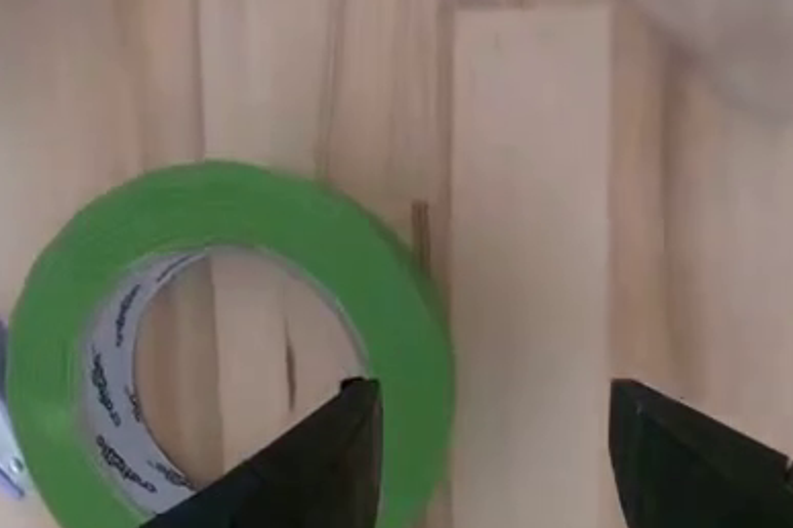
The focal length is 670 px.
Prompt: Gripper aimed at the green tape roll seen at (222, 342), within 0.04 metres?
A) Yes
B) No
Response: B

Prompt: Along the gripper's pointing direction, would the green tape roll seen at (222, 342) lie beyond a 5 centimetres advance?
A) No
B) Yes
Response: B

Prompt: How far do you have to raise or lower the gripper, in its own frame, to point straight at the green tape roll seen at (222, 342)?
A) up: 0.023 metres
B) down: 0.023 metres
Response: B

